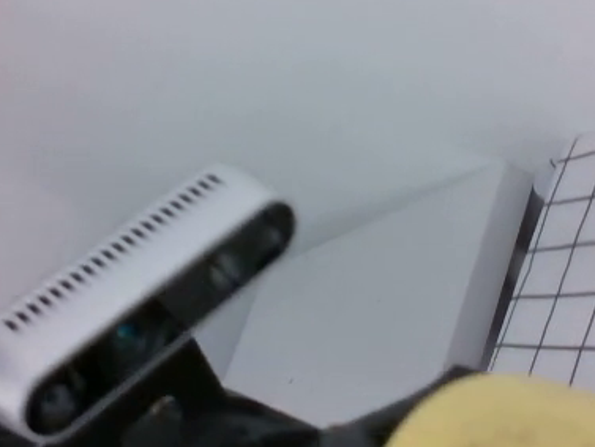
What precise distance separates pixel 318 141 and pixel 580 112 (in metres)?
0.267

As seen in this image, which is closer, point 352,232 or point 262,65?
point 262,65

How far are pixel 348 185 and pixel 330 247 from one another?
0.590 ft

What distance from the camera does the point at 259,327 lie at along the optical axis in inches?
48.87

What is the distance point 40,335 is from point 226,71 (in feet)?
2.090

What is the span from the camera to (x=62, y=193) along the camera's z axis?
4.108 ft

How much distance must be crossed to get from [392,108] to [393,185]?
5.86 inches

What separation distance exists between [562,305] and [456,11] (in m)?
0.212

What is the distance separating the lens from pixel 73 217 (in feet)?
4.080

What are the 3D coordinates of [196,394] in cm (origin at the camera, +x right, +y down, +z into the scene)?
(-2.6, 4.4, 24.8)

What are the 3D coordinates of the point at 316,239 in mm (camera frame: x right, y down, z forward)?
(22, 19, 1126)

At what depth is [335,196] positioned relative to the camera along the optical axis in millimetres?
995

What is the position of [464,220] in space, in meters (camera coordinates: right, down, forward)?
(0.149, -0.003, 0.852)

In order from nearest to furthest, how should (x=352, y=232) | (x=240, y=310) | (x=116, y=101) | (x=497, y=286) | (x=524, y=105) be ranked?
(x=524, y=105) → (x=497, y=286) → (x=116, y=101) → (x=352, y=232) → (x=240, y=310)

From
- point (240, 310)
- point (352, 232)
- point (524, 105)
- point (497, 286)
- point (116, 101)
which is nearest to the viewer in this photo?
point (524, 105)

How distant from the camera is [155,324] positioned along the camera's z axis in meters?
0.220

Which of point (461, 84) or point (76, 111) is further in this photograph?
point (76, 111)

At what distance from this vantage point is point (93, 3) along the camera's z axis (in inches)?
31.39

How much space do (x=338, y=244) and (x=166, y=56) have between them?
0.358 m

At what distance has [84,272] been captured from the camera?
0.729ft

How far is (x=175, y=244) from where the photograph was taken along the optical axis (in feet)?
0.725

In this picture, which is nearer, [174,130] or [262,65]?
[262,65]

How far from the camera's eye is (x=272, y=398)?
1094 mm
